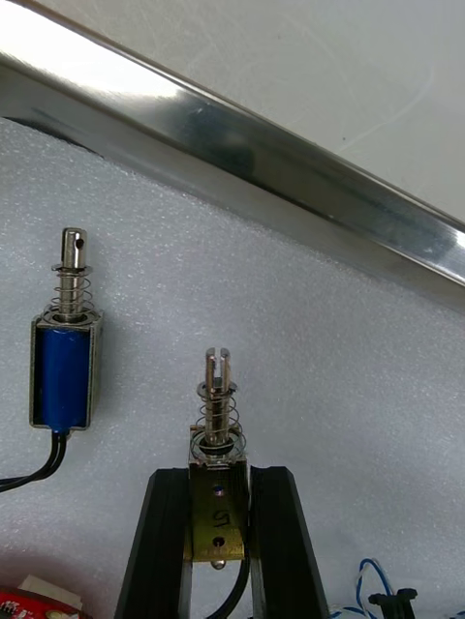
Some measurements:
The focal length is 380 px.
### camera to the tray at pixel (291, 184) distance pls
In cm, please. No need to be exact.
It's about 8 cm away.

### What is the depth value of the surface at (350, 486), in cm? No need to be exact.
I'd say 13 cm.

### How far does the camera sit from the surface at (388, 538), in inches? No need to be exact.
5 in, roughly.

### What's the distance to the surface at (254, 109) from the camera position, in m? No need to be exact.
Close to 0.10 m.

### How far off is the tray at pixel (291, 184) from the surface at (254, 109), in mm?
approx 36 mm

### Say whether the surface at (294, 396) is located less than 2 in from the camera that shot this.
No

